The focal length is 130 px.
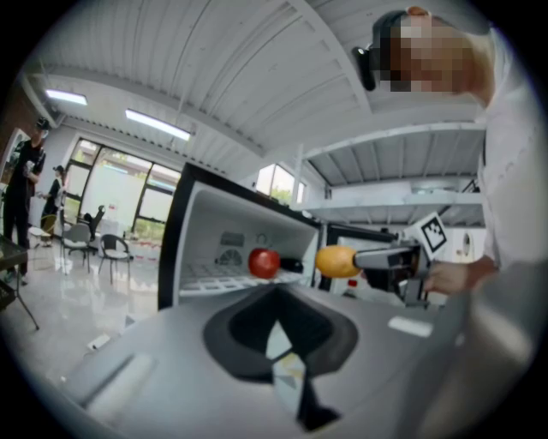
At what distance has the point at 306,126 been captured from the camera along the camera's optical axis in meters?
1.71

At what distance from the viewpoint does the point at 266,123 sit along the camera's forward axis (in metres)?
1.78

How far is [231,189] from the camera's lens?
20.2cm

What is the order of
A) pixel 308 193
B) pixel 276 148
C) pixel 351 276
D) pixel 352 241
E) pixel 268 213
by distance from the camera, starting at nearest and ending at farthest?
pixel 351 276
pixel 268 213
pixel 352 241
pixel 276 148
pixel 308 193

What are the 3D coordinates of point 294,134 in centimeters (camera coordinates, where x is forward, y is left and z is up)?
(191.8, -31.7, 143.0)

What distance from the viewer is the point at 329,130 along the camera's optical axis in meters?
1.64

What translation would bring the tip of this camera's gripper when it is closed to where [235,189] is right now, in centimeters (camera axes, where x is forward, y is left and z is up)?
(9.7, 7.3, 10.3)

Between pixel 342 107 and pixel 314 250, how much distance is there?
1897 mm

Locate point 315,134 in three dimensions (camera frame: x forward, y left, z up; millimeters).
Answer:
(1808, -649, 1377)

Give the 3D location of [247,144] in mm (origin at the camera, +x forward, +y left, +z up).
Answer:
(2189, 508, 1407)

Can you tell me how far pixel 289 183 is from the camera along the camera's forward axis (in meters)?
5.14

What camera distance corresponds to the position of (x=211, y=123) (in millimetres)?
1679

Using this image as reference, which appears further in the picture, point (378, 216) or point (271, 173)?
point (271, 173)

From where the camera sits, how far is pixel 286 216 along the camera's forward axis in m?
0.30

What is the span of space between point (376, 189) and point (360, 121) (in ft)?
3.49

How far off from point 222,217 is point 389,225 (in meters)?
1.24

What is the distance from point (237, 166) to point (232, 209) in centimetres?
347.8

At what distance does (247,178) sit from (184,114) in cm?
297.2

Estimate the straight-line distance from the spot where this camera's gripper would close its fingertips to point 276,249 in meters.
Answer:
0.41

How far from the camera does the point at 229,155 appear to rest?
2798mm

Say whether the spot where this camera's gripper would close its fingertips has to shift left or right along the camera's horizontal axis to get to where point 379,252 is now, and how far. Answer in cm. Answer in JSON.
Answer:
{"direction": "right", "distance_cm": 15.7}

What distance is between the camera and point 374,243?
1.206ft

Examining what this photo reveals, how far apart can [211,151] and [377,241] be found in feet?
11.24

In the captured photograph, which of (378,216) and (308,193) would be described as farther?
(308,193)

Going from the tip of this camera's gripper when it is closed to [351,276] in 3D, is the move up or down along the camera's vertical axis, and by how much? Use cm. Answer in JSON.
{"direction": "down", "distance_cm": 4.8}

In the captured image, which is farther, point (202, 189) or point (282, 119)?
point (282, 119)

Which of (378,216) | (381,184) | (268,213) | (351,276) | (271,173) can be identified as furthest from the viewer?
(271,173)
